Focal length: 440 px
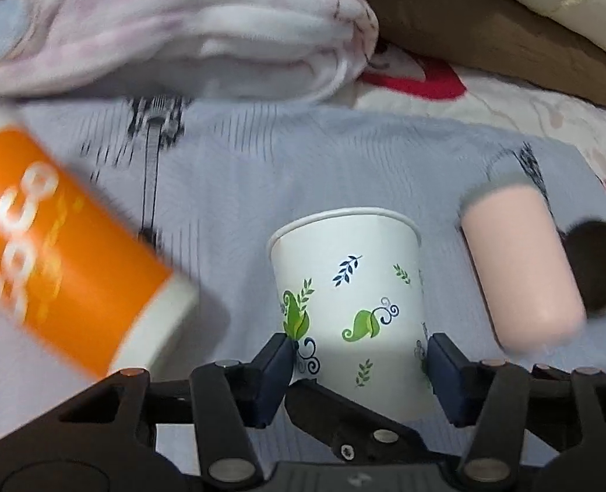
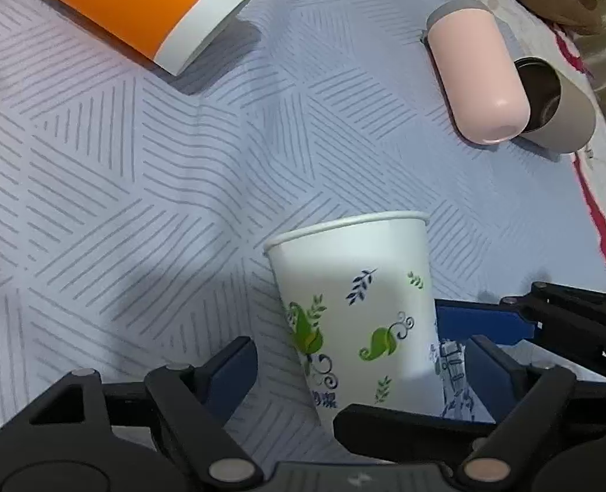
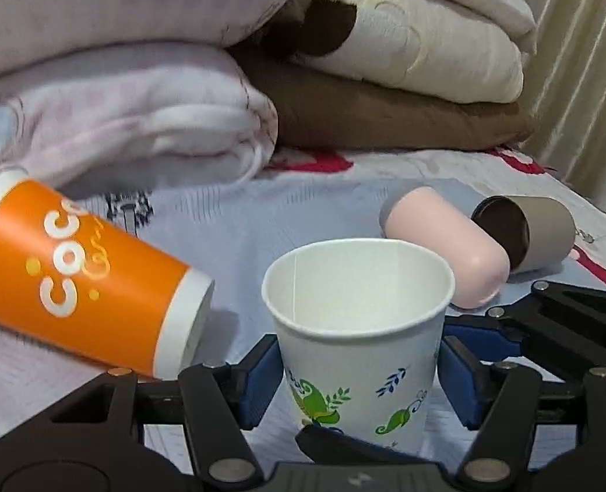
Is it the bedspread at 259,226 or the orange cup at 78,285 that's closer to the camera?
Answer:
The nearer one is the orange cup.
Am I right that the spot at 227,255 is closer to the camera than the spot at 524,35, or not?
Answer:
Yes
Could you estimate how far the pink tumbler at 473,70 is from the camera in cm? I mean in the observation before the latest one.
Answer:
Estimated at 29 centimetres.
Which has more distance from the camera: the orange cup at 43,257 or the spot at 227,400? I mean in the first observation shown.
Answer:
My answer is the orange cup at 43,257.
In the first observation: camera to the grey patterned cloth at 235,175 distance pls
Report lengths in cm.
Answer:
It's roughly 27 centimetres from the lens.
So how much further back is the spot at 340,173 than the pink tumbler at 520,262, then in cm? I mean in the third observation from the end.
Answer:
Close to 5 centimetres.
